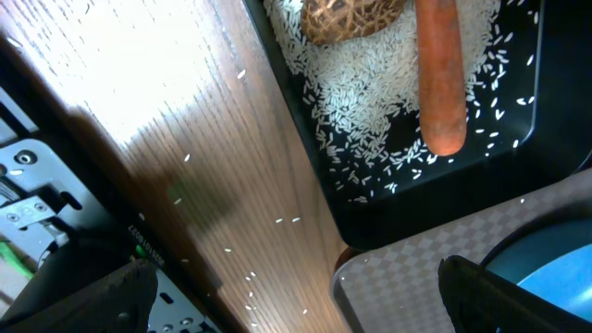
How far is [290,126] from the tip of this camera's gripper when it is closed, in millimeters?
133

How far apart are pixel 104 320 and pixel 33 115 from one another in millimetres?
162

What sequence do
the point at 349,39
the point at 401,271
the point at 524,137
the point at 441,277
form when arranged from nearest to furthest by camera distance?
1. the point at 441,277
2. the point at 349,39
3. the point at 524,137
4. the point at 401,271

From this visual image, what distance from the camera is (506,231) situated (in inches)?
11.60

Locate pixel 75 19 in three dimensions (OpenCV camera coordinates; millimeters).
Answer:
(-123, -81, 164)

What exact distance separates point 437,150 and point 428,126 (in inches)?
0.76

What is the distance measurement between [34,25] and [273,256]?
232mm

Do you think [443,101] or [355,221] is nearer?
[443,101]

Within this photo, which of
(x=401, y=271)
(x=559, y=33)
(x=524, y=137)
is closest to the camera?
(x=559, y=33)

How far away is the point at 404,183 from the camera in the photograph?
0.821 ft

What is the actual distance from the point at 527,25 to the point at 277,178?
0.200 m

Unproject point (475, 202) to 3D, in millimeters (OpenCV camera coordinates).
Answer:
(139, 27, 234)

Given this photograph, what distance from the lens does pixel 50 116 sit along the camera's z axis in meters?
0.183

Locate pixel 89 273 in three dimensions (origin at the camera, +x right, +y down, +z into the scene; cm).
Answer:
(-13.2, 6.7, 18.7)

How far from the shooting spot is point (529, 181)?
0.229m

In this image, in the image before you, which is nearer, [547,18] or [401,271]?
[547,18]

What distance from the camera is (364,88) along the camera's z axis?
0.663ft

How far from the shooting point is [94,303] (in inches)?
2.62

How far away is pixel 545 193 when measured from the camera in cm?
27.6

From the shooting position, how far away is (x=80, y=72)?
177mm

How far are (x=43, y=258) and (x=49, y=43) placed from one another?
13.5cm

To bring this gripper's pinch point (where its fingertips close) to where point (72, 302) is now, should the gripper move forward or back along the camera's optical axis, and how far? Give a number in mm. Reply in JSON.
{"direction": "back", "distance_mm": 31}

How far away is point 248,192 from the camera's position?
23.7cm

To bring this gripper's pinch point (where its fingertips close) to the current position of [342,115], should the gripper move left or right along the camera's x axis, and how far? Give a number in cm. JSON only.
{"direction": "right", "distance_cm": 3.2}

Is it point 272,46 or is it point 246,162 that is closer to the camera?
point 272,46

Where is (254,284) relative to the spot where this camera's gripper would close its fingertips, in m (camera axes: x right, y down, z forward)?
(-0.042, 0.082, 0.200)

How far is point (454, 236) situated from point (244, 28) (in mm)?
260
